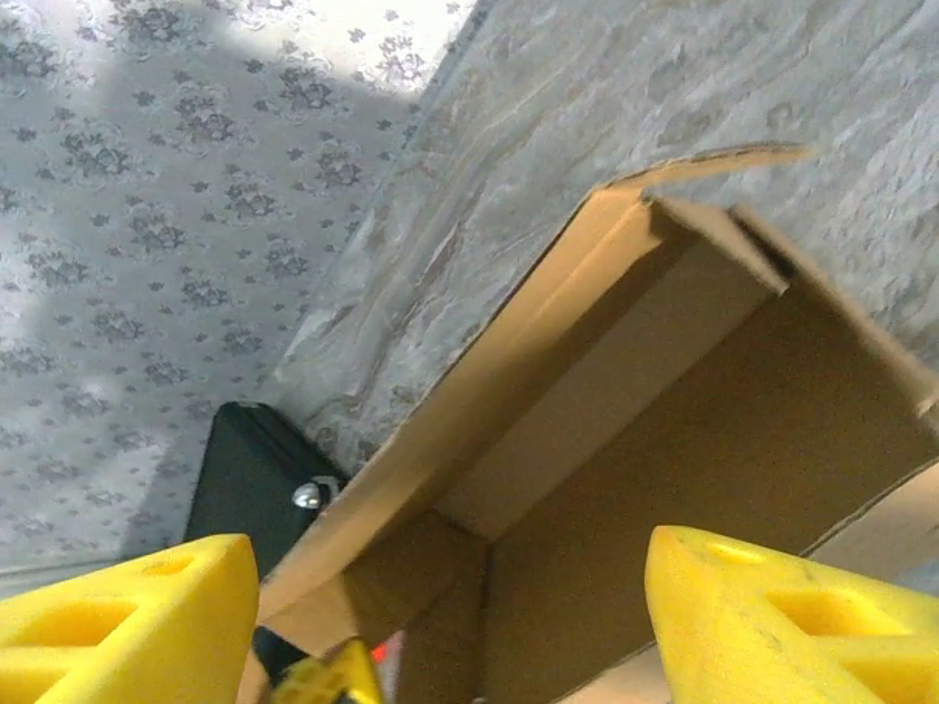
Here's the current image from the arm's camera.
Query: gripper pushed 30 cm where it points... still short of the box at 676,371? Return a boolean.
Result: false
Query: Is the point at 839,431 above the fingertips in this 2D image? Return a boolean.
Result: True.
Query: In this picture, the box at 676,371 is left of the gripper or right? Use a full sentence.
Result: To reach the box at 676,371, the hand has to go right.
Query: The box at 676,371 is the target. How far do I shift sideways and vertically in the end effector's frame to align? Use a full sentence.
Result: Aligning the claw with the box at 676,371 in the tool frame takes 12.8 cm to the right and 9.0 cm down.
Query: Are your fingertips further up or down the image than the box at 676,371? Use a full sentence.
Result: In the image, the fingertips appear further down.
